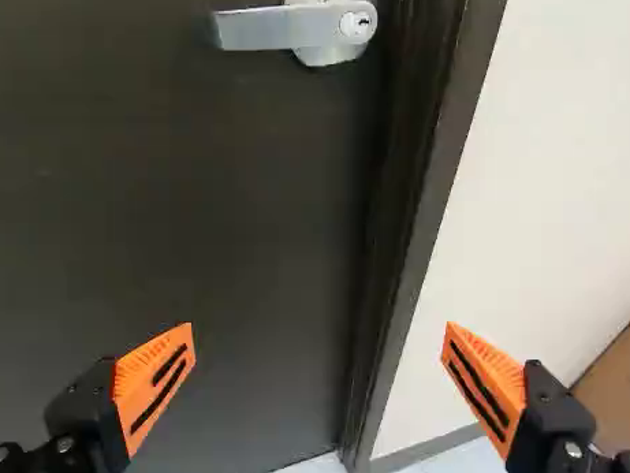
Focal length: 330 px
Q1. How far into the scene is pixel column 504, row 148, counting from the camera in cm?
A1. 37.8

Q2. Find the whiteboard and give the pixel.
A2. No whiteboard in this image

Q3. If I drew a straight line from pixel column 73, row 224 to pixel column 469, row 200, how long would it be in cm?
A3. 45.3

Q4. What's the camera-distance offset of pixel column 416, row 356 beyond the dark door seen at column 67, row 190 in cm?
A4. 26.6

